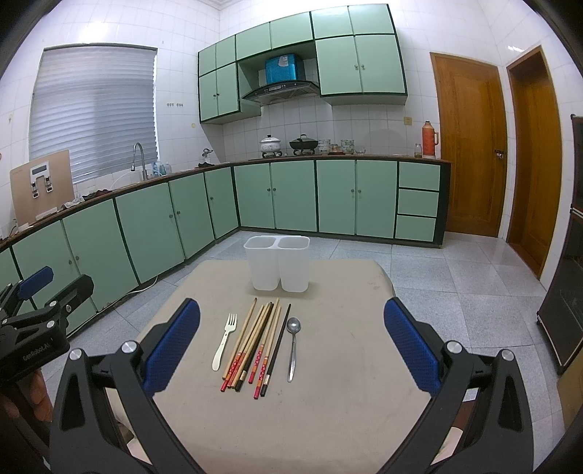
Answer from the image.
the spot at pixel (161, 145) depth from viewpoint (inches): 76.5
the metal spoon at (293, 344) distance from lens (inches): 15.0
estimated 3D distance, the white two-compartment holder at (276, 263) to the metal spoon at (293, 344) (inches): 8.1
measured depth of the white plastic fork at (225, 341) (inches): 15.4
nearer the camera, the white two-compartment holder at (276, 263) or the spot at pixel (221, 397): spot at pixel (221, 397)
the spot at pixel (271, 269) depth from viewpoint (inches): 21.1
more remote of the beige table at (338, 408) and the spot at pixel (430, 368): beige table at (338, 408)
measured depth of the spot at pixel (170, 372) (inches): 2.9
